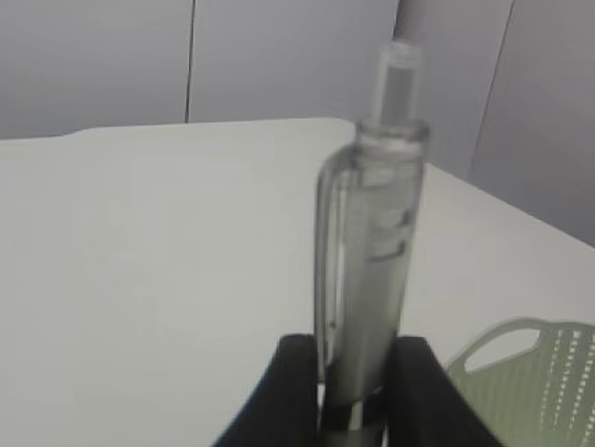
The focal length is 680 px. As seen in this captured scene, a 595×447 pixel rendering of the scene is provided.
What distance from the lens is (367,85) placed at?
1.22 metres

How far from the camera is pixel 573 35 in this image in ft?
3.04

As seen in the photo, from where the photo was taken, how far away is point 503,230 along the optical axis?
75.8 cm

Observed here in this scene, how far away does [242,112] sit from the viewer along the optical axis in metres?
1.08

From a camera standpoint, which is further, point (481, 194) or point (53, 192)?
point (481, 194)

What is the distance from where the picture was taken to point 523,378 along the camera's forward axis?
1.315ft

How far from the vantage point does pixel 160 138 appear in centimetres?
86.8

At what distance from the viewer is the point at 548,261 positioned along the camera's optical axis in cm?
69.9

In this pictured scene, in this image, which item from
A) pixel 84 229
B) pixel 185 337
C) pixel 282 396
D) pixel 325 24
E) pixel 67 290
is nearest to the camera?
pixel 282 396

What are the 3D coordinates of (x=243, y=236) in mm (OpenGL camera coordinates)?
(-51, -12, -655)

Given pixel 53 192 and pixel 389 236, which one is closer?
pixel 389 236

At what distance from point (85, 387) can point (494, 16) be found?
85.8 cm

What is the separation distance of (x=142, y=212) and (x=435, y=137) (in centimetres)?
66.5

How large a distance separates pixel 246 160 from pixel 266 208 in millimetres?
137

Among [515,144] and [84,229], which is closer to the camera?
[84,229]

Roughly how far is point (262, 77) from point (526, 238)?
519mm

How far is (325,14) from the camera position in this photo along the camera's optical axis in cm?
110.3

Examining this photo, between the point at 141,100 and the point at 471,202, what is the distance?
480 millimetres

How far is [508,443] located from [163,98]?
733 mm

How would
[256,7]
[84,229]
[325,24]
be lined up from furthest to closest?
1. [325,24]
2. [256,7]
3. [84,229]

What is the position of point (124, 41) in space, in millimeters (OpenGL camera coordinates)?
(-230, 243, -927)

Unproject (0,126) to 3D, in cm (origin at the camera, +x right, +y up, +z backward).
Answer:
(-36.7, 12.1, -87.8)

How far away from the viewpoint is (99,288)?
21.26 inches
